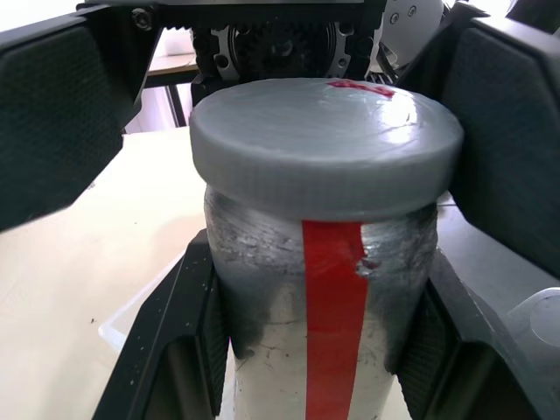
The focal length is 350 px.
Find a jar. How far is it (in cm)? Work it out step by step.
Position in the image: (324, 324)
Endpoints: (211, 249), (435, 249)
Apparent span = 435 − 211 = 224 px
True span ≈ 4.2 cm
Depth = focal length × true span / apparent span = 350 × 4.2 / 224 = 6.6 cm
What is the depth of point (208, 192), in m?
0.07
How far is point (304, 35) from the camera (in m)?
0.11
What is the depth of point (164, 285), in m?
0.07
